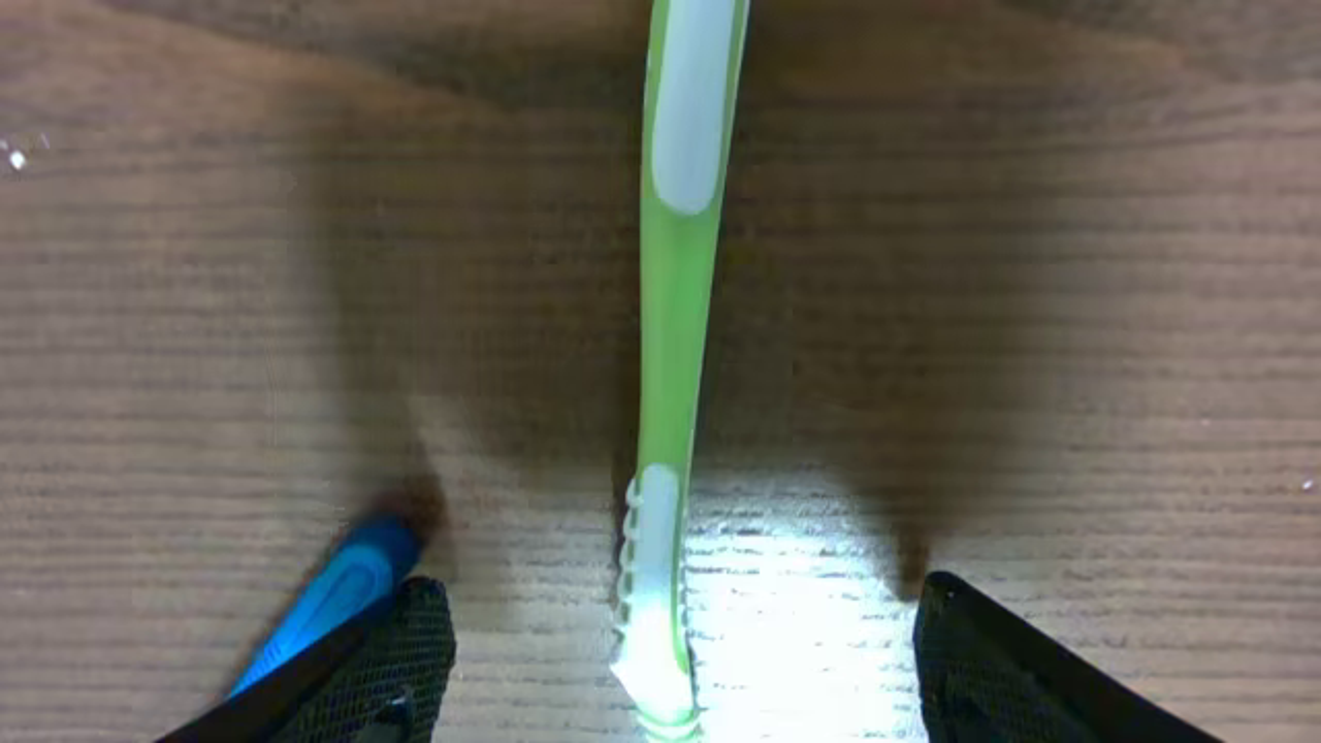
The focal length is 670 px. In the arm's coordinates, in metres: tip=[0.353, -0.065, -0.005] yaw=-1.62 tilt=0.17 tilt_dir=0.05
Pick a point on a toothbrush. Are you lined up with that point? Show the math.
Toothbrush: pixel (694, 44)
Spot straight below the gripper: (659, 605)
Offset right in the picture ≈ 0.002 m
Offset up in the picture ≈ 0.073 m
Picture right, in the arm's axes = (cos(yaw), sin(yaw)) = (cos(-1.62), sin(-1.62)) = (-0.049, -0.999)
Picture up, in the arm's axes = (-sin(yaw), cos(yaw)) = (0.999, -0.049)
Move = offset right * picture right + offset up * picture up = 0.002 * (-0.049, -0.999) + 0.073 * (0.999, -0.049) = (0.073, -0.006) m
Target = tip + move = (0.353, -0.065) + (0.073, -0.006) = (0.426, -0.071) m
Length of the move = sqrt(0.073^2 + (-0.006)^2) = 0.073 m
Lined up (within 0.02 m)? 0.073 >= 0.02, so no
